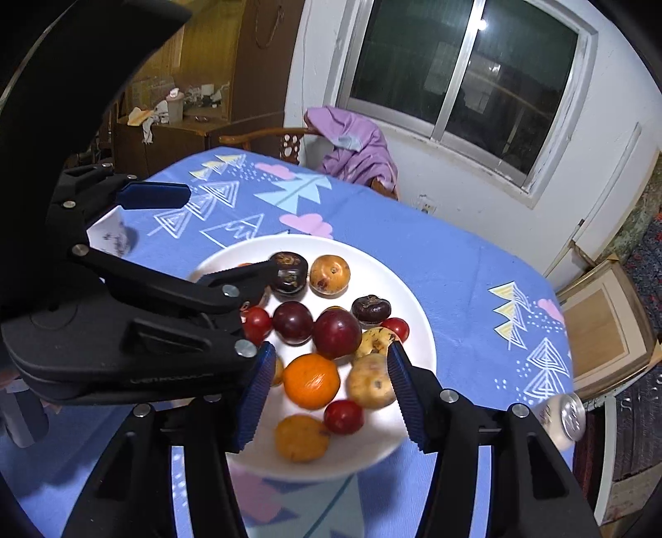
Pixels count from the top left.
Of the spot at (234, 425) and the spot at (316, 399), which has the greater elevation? spot at (234, 425)
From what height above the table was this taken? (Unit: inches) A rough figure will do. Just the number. 9
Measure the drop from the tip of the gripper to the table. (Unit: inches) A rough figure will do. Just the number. 4
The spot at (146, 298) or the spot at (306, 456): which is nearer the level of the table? spot at (306, 456)
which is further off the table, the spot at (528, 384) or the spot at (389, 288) spot at (389, 288)
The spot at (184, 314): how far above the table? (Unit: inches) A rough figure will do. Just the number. 6
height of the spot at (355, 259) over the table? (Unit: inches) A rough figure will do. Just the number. 1
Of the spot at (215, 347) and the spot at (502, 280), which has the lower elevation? spot at (502, 280)
